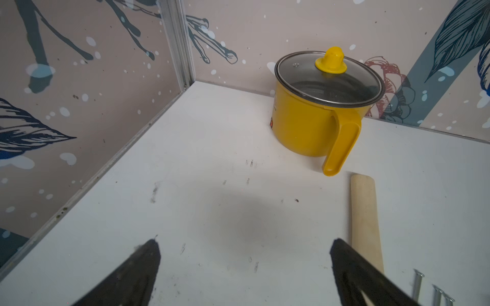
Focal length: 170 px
Input: I want to know the distance between the gripper fingertips and the handle near <364, 220>.
(a) 98.0 centimetres (b) 22.6 centimetres (c) 10.8 centimetres (d) 47.0 centimetres
Output: b
